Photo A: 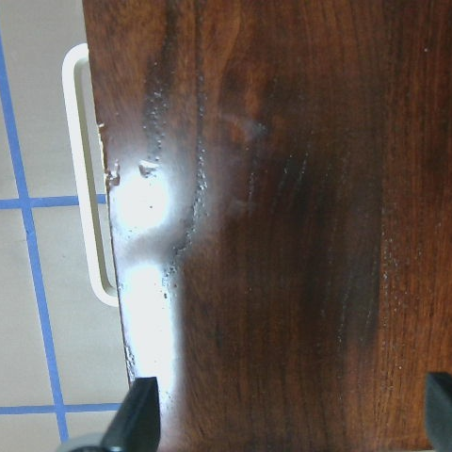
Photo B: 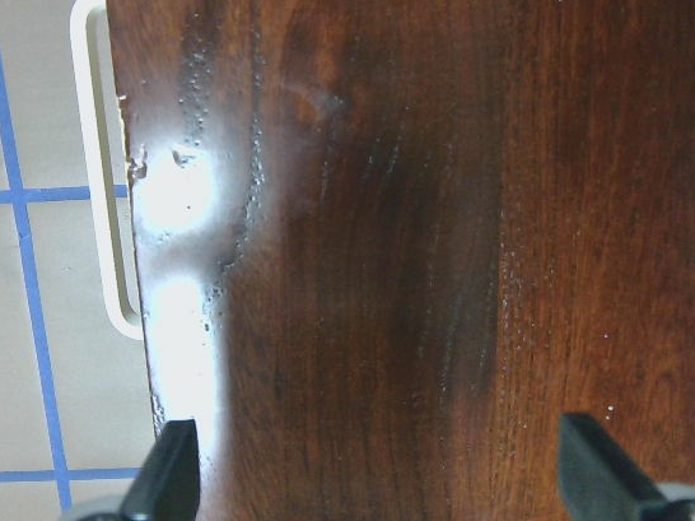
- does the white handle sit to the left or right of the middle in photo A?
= left
